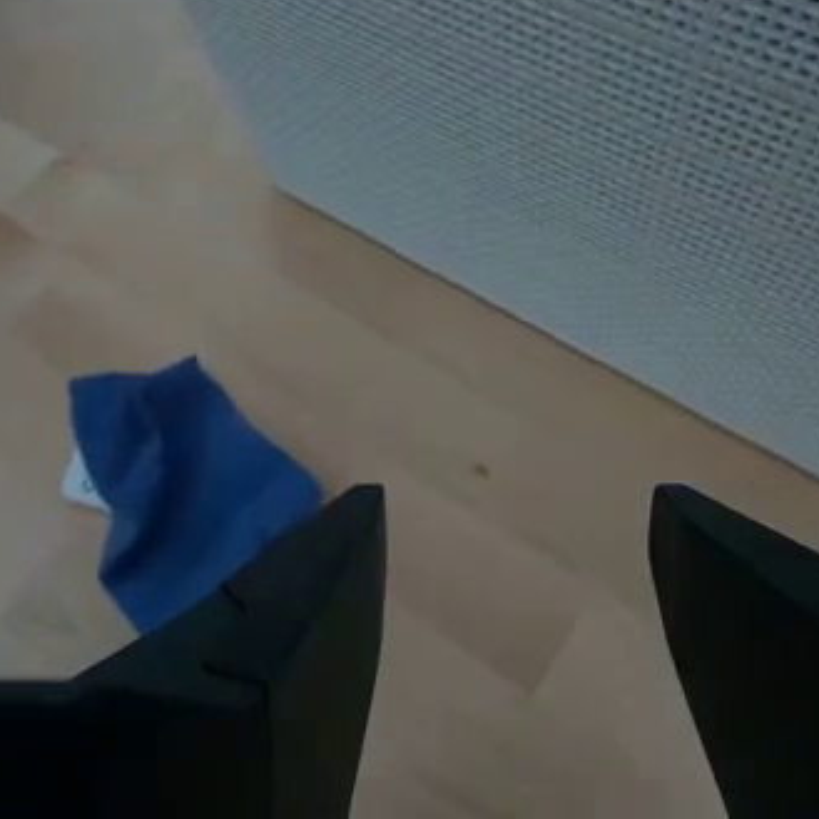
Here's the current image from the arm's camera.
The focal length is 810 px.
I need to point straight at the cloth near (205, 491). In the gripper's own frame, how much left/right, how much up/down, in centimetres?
Left: 9.8cm, then down: 8.9cm
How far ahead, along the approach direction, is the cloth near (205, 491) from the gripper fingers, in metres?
Around 0.168m
